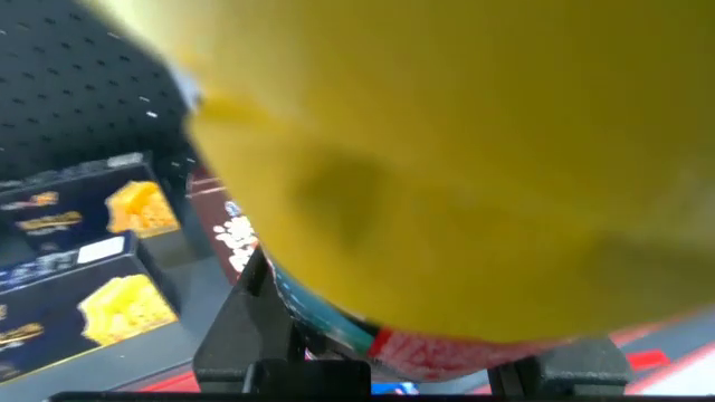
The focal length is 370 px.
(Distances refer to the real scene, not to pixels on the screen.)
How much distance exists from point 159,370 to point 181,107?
0.310 meters

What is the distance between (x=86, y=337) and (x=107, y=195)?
153 millimetres

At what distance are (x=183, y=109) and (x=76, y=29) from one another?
0.129 metres

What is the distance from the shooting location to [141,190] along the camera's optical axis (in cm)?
41.6

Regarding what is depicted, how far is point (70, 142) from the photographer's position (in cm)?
44.7

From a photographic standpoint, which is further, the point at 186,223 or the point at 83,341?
the point at 186,223

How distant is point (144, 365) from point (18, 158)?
12.18 inches

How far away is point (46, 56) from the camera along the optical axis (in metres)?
0.392

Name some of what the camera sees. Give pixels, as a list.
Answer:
- smooth yellow plastic lid (448, 145)

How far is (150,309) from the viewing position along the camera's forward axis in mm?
344

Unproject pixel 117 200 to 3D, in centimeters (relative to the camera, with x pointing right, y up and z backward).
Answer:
(-27.1, 0.6, -41.4)

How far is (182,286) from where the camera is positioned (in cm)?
40.0

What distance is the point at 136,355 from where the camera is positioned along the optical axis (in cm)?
34.2

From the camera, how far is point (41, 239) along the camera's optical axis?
41.0 cm

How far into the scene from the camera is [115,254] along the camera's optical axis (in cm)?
30.2

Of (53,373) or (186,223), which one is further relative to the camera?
(186,223)

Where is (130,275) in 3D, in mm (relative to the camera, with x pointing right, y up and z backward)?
(-195, -60, -314)
